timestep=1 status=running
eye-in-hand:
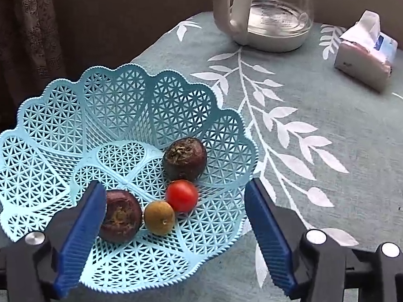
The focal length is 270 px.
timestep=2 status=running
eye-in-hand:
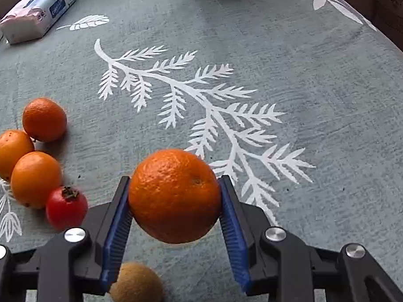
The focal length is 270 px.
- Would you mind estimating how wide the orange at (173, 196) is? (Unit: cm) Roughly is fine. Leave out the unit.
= 4
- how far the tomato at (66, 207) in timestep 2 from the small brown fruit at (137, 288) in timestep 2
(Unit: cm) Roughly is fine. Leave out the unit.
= 7
